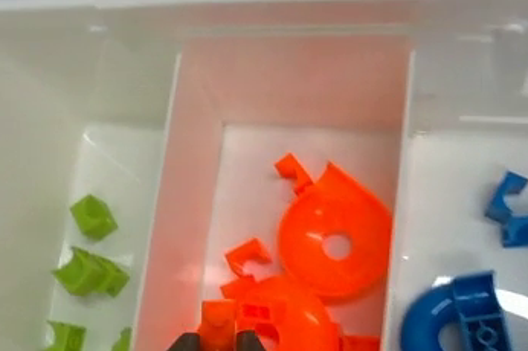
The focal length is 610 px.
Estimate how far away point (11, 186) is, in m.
0.266
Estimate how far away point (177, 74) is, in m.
0.227
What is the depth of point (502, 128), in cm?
24.9
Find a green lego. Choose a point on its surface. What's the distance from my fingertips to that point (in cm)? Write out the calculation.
Where the fingertips would meet: pixel (218, 345), depth ≈ 14.9 cm
Green lego: pixel (92, 215), depth ≈ 29.0 cm
Forward = object depth - fingertip depth = 29.0 - 14.9 = 14.1 cm
Right of the fingertips ≈ -6.5 cm
Down from the fingertips ≈ -4.4 cm
Straight-line distance = √(forward² + right² + down²) = √(14.1² + (-6.5)² + (-4.4)²) = 16.1 cm
